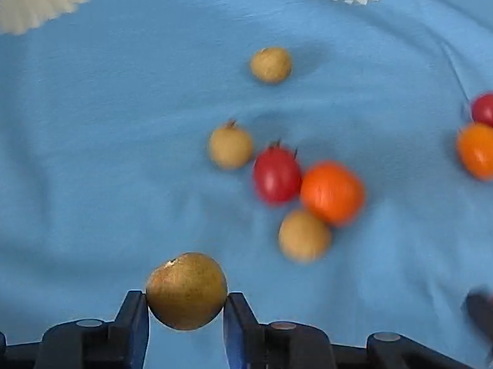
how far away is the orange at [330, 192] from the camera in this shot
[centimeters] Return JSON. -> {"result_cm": 25.0}
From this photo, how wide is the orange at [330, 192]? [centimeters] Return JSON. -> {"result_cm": 3.6}
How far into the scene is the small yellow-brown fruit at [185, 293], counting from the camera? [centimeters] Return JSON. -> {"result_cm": 12.7}
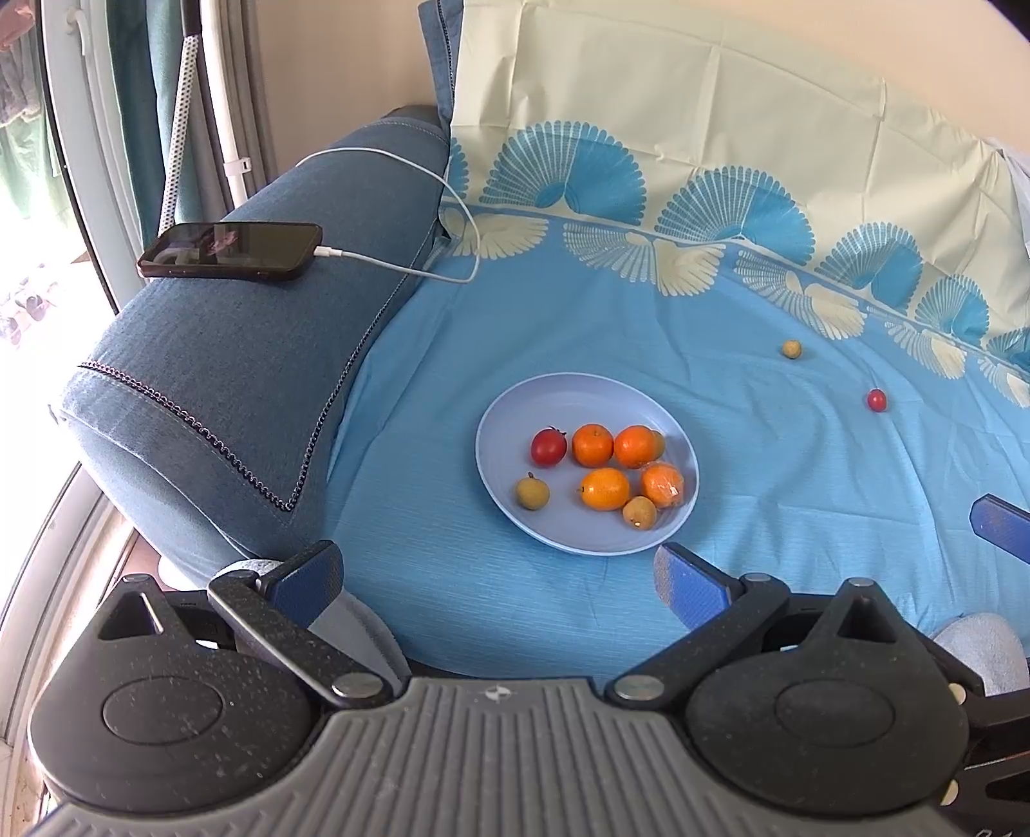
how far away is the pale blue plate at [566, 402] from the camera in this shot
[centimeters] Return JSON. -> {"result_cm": 45.6}
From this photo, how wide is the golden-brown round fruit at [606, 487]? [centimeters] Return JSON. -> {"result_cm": 4.1}
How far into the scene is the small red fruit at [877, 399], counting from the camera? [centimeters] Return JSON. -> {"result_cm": 49.4}
